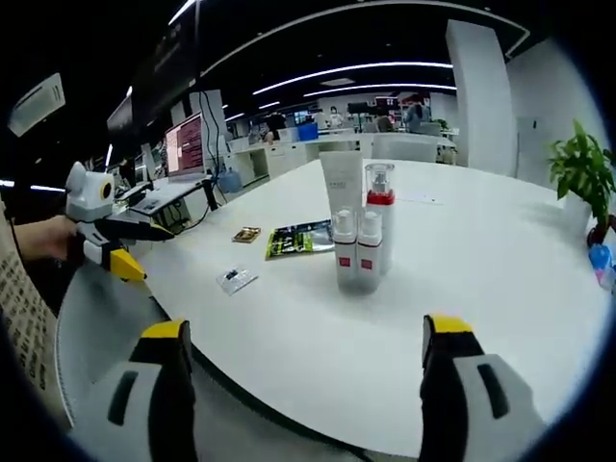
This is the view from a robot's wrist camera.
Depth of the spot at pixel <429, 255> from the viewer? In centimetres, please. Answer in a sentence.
From the lens, the spot at pixel <429, 255> is about 31.8 cm away.
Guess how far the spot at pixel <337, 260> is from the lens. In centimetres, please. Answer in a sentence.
Along the camera's viewing axis, the spot at pixel <337, 260> is 27.0 cm out.
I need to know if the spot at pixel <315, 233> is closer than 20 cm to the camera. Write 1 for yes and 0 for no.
0
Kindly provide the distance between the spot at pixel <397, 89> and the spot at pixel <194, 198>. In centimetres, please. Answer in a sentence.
A string stretched from the spot at pixel <397, 89> to the spot at pixel <194, 198> would measure 558.9 cm.
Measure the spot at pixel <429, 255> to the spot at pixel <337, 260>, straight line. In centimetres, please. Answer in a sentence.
Measured point to point, the spot at pixel <429, 255> and the spot at pixel <337, 260> are 18.9 cm apart.
